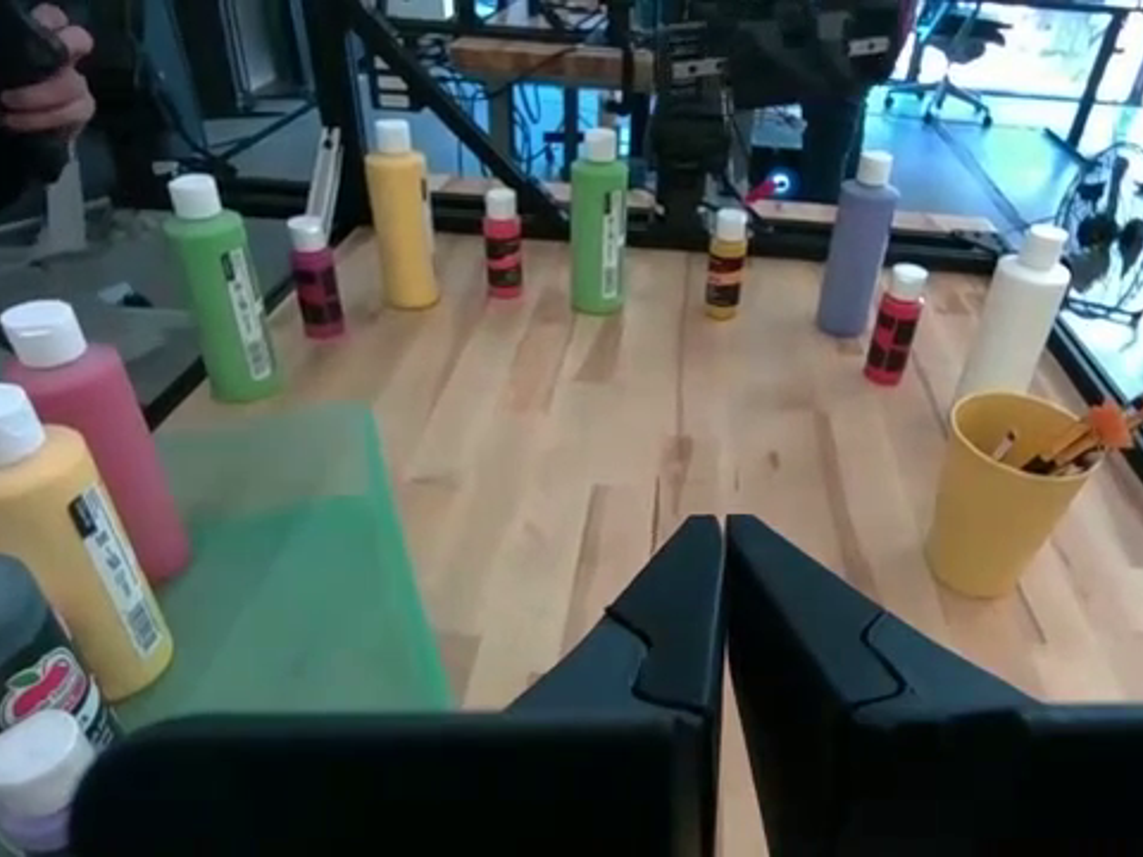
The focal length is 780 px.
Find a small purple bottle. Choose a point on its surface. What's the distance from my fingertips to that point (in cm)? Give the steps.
Where the fingertips would meet: at (739, 558), depth ≈ 10.9 cm
Small purple bottle: at (867, 198), depth ≈ 65.6 cm
Forward = object depth − fingertip depth = 65.6 − 10.9 = 54.7 cm
Right of the fingertips ≈ 16.2 cm
Down from the fingertips ≈ -21.1 cm
Distance = √(forward² + right² + down²) = √(54.7² + 16.2² + (-21.1)²) = 60.8 cm
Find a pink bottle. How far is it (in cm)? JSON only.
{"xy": [75, 377], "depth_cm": 35.9}
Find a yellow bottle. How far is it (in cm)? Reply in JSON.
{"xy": [20, 486], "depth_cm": 30.1}
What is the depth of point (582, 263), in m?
0.705
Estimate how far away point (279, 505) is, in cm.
49.7
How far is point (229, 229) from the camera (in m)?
0.518
